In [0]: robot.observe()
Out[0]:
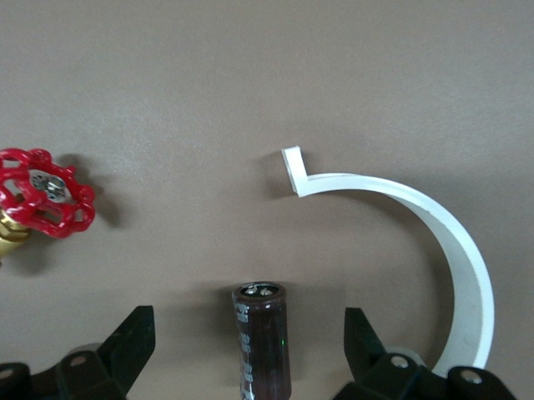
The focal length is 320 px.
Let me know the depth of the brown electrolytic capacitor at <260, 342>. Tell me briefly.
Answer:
16.8 cm or so.
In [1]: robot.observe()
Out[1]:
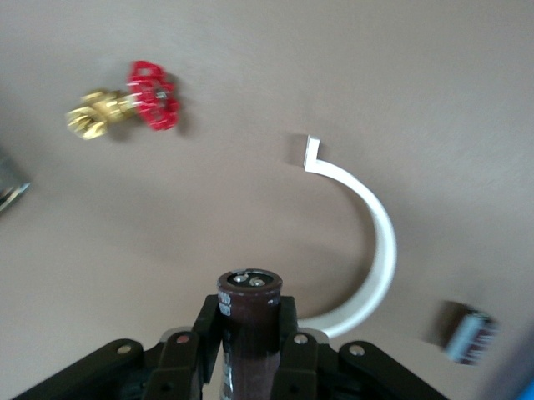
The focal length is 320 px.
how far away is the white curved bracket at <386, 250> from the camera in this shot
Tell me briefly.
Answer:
Somewhere near 26.7 cm.
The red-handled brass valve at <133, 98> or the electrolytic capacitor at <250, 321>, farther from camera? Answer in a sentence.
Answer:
It's the red-handled brass valve.
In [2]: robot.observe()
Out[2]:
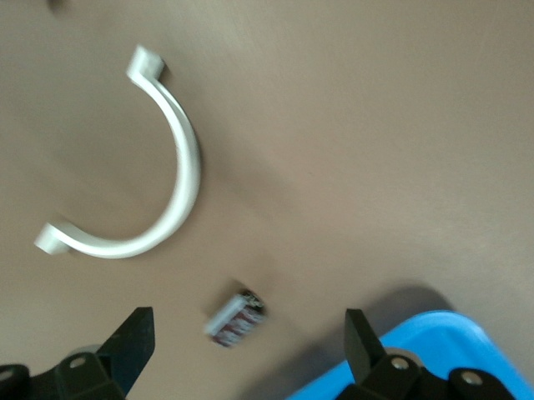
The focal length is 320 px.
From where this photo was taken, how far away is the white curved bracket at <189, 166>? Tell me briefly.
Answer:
Somewhere near 25.8 cm.
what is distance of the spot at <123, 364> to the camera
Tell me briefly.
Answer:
Around 11.9 cm.
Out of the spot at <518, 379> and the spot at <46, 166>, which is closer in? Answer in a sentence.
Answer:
That's the spot at <518, 379>.
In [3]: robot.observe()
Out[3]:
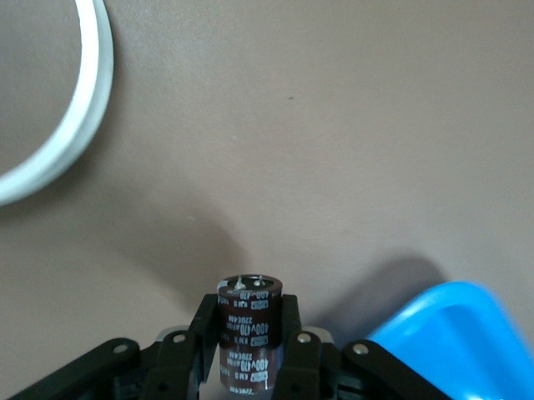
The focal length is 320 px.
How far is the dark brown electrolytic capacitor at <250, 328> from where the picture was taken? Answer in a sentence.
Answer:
The camera is 13.4 cm from the dark brown electrolytic capacitor at <250, 328>.
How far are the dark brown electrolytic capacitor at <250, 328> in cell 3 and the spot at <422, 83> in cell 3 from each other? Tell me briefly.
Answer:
Close to 17.6 cm.
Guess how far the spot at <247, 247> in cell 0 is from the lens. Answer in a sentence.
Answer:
That's 19.3 cm.
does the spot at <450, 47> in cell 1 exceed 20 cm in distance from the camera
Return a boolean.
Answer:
True
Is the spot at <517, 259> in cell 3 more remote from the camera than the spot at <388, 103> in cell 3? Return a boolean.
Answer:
True
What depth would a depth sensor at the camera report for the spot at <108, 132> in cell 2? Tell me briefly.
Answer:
Roughly 28.6 cm.
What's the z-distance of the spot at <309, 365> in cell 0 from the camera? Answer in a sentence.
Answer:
The spot at <309, 365> in cell 0 sits about 20.1 cm away.
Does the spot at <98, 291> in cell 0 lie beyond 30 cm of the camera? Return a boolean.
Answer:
False
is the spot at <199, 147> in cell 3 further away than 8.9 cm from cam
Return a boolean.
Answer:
True
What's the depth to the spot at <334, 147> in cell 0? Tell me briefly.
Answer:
About 18.9 cm from the camera.
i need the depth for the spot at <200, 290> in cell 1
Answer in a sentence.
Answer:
The spot at <200, 290> in cell 1 sits about 30.8 cm away.
